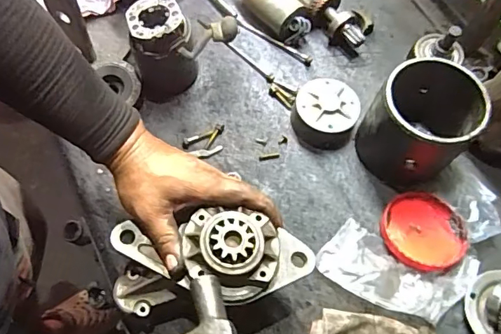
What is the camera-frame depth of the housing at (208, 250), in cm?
46.5
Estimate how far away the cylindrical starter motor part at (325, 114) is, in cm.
60.9
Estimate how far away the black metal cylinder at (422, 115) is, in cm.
55.9
